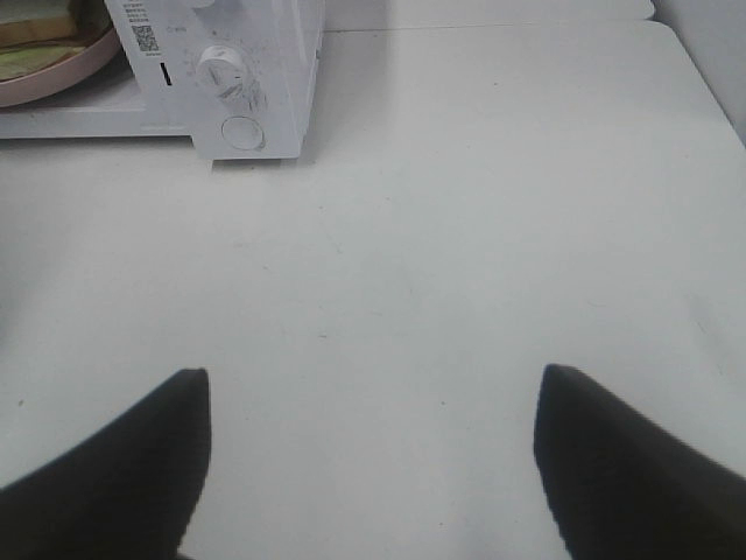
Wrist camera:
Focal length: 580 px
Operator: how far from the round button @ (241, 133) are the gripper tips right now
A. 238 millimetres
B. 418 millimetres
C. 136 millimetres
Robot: B
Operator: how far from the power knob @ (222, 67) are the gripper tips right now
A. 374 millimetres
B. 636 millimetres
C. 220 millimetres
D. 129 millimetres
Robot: A
